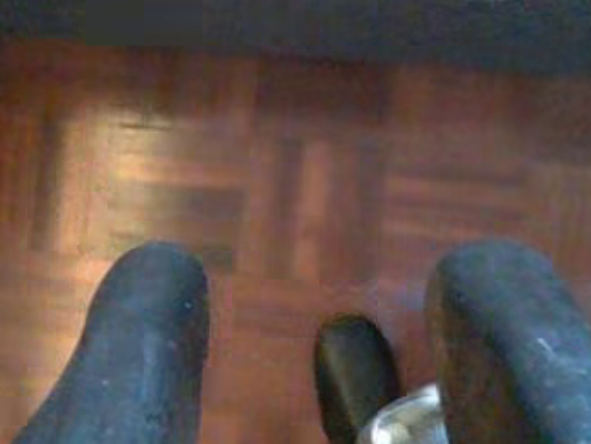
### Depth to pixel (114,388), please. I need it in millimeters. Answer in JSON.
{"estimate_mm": 65}

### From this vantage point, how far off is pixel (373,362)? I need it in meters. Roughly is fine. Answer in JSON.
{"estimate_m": 0.62}

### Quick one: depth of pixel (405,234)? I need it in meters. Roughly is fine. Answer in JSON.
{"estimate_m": 0.66}

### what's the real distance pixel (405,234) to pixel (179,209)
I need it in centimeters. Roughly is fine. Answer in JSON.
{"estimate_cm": 21}

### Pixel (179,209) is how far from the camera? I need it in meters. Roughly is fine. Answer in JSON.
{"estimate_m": 0.68}

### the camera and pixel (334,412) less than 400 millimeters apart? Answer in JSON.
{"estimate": false}

